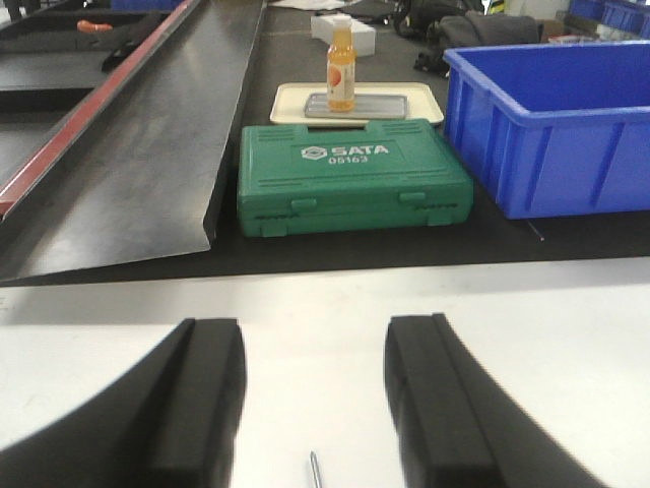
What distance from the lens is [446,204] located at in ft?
2.39

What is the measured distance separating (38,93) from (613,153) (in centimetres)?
143.8

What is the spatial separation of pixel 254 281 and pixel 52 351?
10.38 inches

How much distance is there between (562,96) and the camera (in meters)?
0.99

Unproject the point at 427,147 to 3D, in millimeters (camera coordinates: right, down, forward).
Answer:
(181, -121, 807)

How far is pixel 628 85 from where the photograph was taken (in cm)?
98.7

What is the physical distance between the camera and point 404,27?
5.875ft

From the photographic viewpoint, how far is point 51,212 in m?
0.78

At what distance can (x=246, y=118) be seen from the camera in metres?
1.12

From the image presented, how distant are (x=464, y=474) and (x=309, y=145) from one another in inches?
30.33

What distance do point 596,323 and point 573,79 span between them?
1.795 feet

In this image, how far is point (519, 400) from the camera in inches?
21.29

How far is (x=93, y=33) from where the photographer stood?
214.1cm

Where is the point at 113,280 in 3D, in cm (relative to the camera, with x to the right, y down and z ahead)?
(-28.7, 8.2, 72.0)

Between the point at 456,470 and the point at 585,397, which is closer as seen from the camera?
the point at 456,470

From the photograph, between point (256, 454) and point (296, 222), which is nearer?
point (256, 454)

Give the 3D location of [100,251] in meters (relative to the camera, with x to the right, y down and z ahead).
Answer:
(-0.283, 0.038, 0.666)

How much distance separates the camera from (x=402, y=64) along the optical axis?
1.47 meters

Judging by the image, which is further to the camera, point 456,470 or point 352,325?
point 352,325

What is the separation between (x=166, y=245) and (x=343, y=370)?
27.5 centimetres

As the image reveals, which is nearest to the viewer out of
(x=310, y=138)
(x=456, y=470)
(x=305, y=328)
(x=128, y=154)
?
(x=456, y=470)

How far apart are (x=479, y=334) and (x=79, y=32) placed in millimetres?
2310

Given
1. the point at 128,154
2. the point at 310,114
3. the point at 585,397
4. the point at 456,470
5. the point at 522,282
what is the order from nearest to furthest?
the point at 456,470, the point at 585,397, the point at 522,282, the point at 128,154, the point at 310,114
